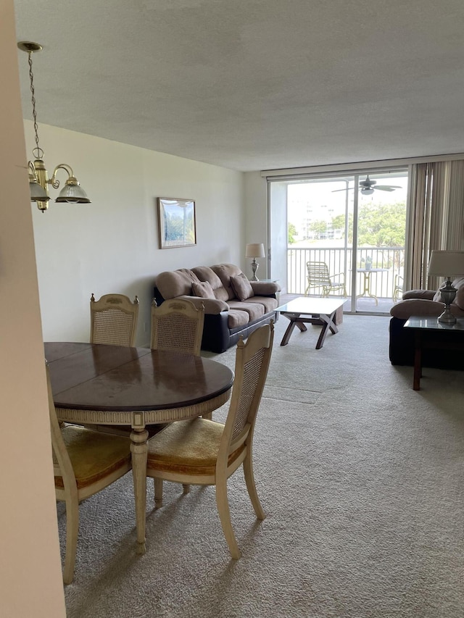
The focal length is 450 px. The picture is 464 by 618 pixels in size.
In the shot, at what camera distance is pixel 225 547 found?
6.73ft

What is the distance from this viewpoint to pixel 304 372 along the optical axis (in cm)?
451

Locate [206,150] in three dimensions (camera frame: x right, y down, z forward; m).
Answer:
(-0.32, -2.01, 5.64)

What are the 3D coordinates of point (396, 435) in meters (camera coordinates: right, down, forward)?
(1.15, 0.88, 3.10)

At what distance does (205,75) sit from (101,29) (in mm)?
846

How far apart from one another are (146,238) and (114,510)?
378cm

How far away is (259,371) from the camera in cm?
205

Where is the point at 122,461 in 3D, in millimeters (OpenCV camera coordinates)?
(-501, 703, 2051)

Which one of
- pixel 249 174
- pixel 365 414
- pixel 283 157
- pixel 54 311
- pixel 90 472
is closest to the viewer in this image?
pixel 90 472

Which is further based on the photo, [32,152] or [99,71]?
[32,152]

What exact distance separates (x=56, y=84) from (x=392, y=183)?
7015 millimetres

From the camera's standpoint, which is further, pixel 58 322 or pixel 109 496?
pixel 58 322

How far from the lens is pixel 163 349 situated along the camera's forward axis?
288 centimetres

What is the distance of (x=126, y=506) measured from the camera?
7.79 ft

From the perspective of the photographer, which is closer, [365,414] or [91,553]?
[91,553]

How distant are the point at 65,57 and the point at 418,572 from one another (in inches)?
126

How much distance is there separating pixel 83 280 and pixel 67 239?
459 mm

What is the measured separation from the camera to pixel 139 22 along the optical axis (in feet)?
7.11

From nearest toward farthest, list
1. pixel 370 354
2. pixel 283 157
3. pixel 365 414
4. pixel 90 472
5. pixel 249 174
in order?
pixel 90 472 → pixel 365 414 → pixel 370 354 → pixel 283 157 → pixel 249 174

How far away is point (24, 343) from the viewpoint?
0.86 meters

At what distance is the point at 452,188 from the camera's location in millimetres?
6598

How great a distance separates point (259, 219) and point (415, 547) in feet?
21.9

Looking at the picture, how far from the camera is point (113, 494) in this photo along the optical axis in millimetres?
2492
